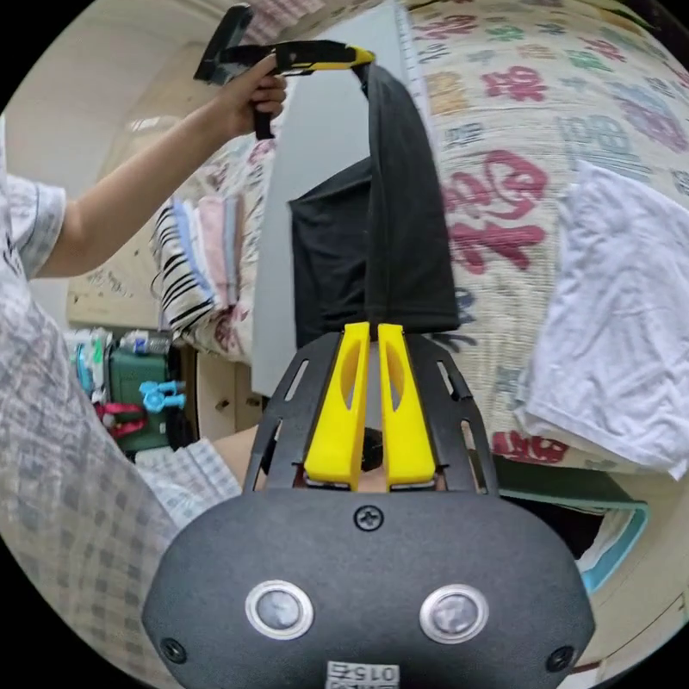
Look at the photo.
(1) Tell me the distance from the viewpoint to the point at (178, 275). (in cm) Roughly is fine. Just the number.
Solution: 72
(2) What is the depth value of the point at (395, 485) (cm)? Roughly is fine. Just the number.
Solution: 6
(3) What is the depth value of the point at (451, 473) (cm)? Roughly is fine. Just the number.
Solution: 6
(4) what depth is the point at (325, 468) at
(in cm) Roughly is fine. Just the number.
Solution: 6
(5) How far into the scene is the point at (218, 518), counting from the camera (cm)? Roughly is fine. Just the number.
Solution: 5
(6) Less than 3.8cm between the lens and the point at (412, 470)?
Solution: no
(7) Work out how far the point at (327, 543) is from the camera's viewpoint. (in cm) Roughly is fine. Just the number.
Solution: 4
